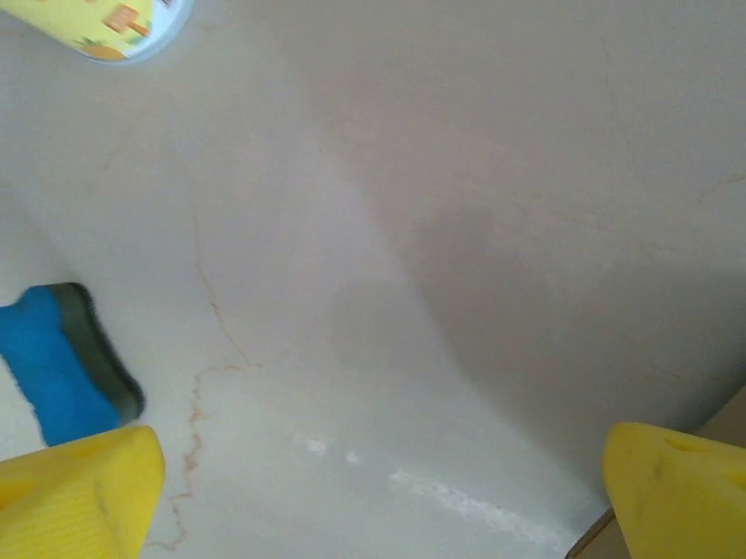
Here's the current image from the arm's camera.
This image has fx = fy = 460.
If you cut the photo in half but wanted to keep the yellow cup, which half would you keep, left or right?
left
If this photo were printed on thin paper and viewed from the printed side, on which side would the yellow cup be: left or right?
left
